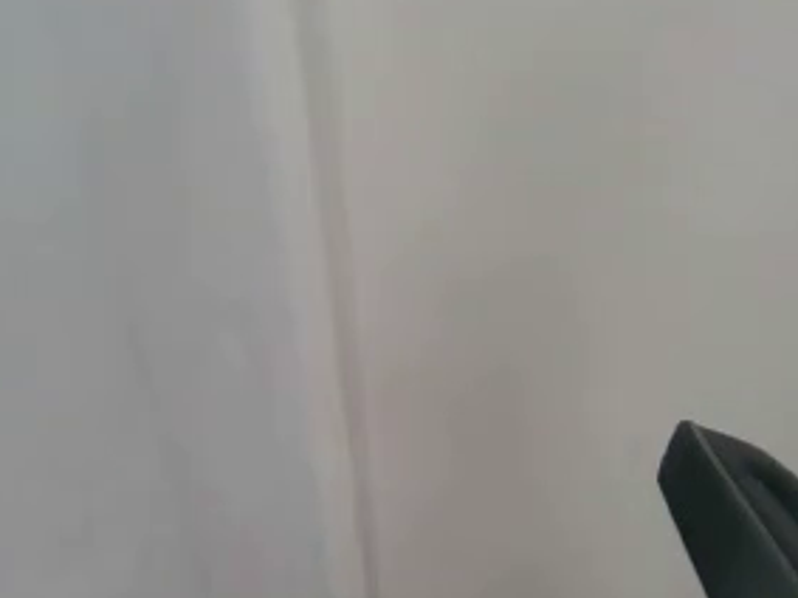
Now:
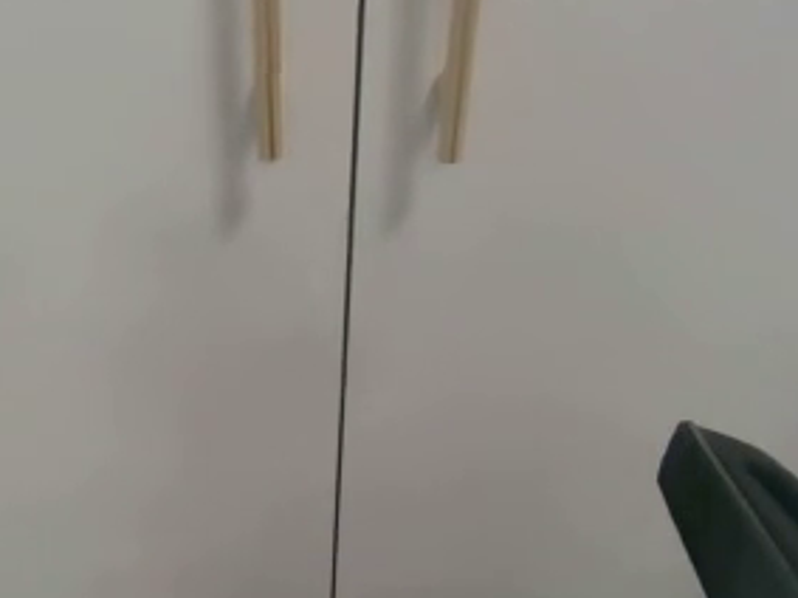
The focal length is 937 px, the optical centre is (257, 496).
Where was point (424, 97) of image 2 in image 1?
out of view
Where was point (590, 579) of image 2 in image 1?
out of view
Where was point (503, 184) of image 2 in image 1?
out of view
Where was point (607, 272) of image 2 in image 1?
out of view
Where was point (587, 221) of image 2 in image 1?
out of view
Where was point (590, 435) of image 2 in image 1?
out of view
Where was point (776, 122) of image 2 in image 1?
out of view
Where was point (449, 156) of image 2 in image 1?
out of view
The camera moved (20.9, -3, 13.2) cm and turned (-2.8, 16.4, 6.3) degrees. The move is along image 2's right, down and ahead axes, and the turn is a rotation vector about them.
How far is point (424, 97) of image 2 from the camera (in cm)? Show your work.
Same point in image 1: out of view, so can't triangulate
Depth ≈ 40.7 cm
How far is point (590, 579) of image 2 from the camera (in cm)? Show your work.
Same point in image 1: out of view, so can't triangulate
Depth ≈ 62.4 cm
